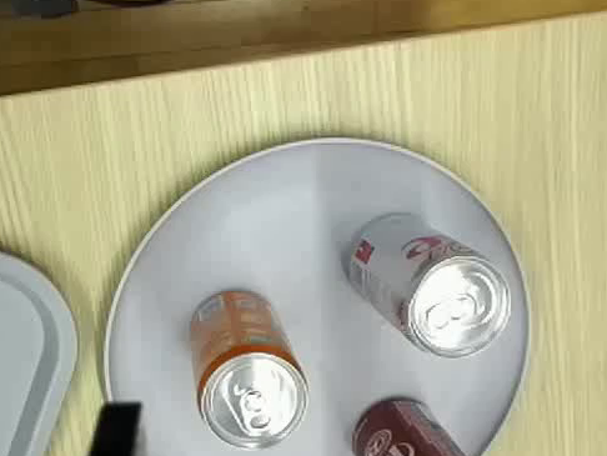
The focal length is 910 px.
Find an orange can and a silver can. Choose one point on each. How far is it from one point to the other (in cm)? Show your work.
Orange can: at (236, 334), depth ≈ 47.6 cm
Silver can: at (392, 261), depth ≈ 48.7 cm
Difference across the image ≈ 9.2 cm
Depth difference = 48.7 - 47.6 = 1.1 cm
Total distance = √(difference across the image² + depth difference²) = √(9.2² + 1.1²) = 9.3 cm
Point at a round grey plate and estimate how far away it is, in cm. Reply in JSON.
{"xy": [275, 185], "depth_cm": 52.9}
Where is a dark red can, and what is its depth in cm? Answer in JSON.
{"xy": [406, 454], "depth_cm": 52.3}
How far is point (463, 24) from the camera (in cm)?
136.5
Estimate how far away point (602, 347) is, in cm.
59.6
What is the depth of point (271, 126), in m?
0.52
